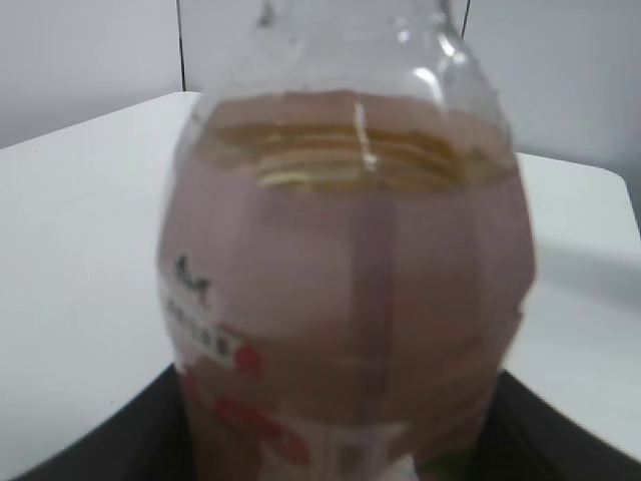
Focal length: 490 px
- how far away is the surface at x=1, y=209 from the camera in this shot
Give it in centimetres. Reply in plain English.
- The surface at x=1, y=209 sits about 32.6 cm away.
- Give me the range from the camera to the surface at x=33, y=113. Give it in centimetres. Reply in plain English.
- That's 47.2 cm.
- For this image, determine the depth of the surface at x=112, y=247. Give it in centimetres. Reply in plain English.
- The camera is 30.5 cm from the surface at x=112, y=247.
